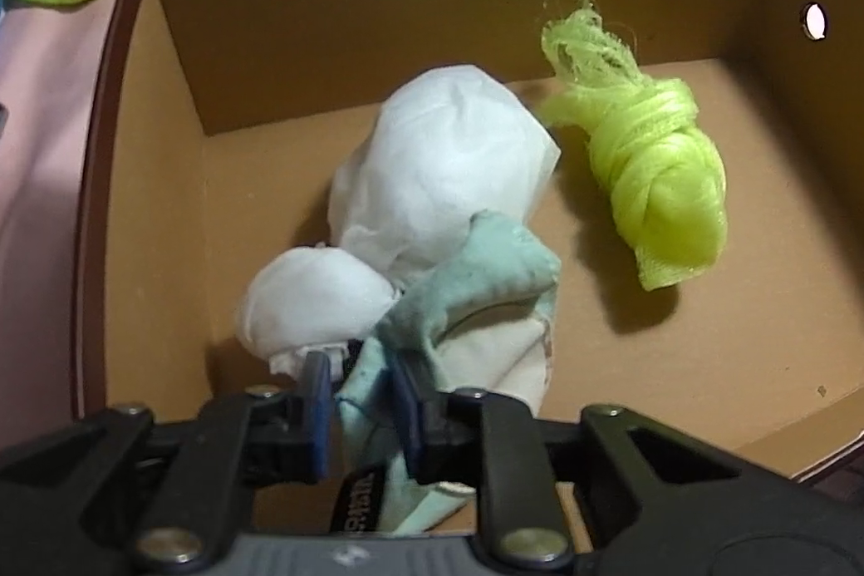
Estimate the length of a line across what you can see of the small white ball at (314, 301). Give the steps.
True span ≈ 4.4 cm
Edges: (267, 364), (351, 255)
Apparent span = √((351 - 267)² + (364 - 255)²) = 138 px
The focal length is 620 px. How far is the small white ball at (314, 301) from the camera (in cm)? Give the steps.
Distance = focal length × true span / apparent span = 620 × 4.4 / 138 = 19.8 cm
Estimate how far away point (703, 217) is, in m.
0.205
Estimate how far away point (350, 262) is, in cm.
19.9
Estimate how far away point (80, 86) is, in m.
0.341
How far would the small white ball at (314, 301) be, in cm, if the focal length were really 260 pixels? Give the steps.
Distance = focal length × true span / apparent span = 260 × 4.4 / 138 = 8.3 cm
